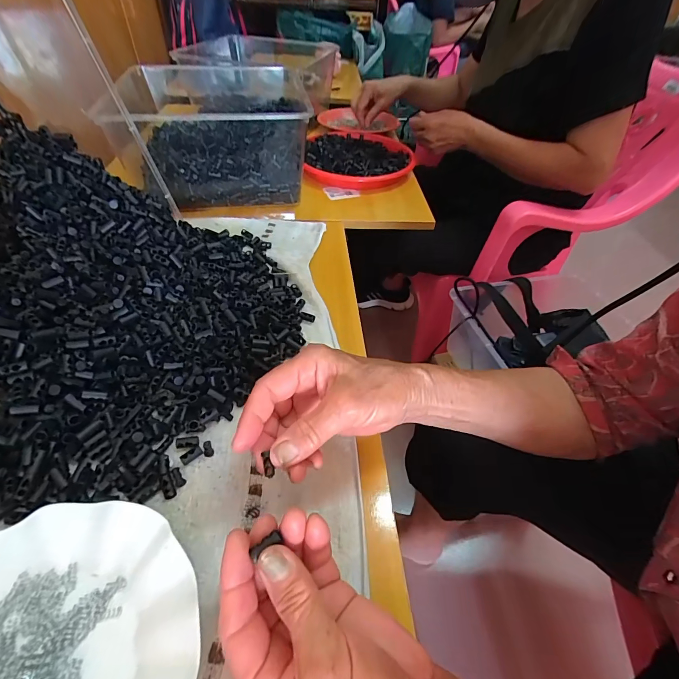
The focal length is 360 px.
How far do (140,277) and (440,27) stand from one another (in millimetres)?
1936

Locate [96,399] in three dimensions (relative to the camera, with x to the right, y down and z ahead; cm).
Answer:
(-21.2, 5.3, 31.4)

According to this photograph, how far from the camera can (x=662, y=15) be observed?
19.18 inches

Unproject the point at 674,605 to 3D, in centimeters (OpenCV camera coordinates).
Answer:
(24.1, 19.1, 25.9)

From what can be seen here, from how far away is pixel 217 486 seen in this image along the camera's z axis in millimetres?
298

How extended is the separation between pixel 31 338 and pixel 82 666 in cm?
23.9

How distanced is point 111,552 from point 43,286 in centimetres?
24.5

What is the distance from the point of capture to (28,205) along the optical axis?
1.272 feet

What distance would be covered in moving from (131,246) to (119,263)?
2.4 cm

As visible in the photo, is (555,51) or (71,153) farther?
(555,51)

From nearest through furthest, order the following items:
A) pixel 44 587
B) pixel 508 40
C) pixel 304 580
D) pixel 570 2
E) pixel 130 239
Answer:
pixel 304 580, pixel 44 587, pixel 130 239, pixel 570 2, pixel 508 40

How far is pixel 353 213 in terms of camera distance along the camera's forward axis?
62.3 centimetres

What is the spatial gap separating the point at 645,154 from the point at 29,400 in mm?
1059

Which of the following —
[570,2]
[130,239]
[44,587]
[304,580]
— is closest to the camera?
[304,580]

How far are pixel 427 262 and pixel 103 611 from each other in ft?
2.307

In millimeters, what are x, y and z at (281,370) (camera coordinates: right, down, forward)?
(-41, 22, 256)

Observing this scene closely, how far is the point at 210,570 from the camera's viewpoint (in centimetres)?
25.9

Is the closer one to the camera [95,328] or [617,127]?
[95,328]

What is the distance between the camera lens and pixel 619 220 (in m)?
0.683

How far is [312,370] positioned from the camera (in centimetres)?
25.6

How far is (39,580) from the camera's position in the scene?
24.2 cm

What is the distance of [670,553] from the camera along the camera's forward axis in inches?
11.15

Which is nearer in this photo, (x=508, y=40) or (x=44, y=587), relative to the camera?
(x=44, y=587)
